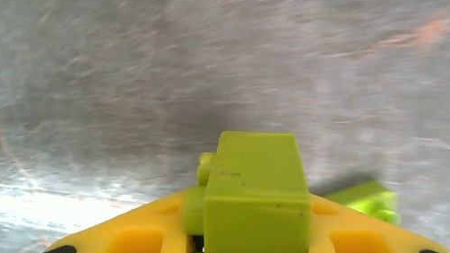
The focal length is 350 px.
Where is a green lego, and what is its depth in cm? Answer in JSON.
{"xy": [255, 192], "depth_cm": 6.3}
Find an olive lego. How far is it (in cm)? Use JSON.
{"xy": [255, 219], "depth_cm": 6.2}
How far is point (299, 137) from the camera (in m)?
0.127
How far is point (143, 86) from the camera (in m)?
0.105
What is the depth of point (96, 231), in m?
0.068
